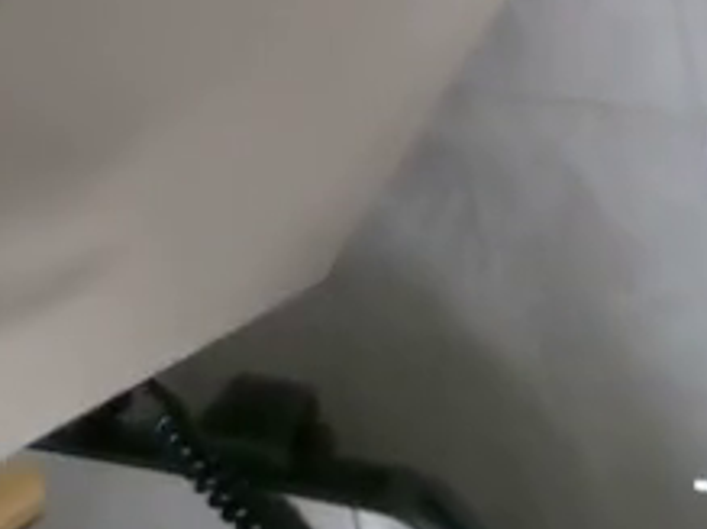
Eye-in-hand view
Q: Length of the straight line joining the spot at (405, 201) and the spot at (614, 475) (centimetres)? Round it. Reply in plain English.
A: Straight line: 22 cm.
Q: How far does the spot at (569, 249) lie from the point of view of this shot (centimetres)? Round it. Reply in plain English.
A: 71 cm.
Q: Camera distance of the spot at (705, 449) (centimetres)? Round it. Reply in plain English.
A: It's 71 cm away.
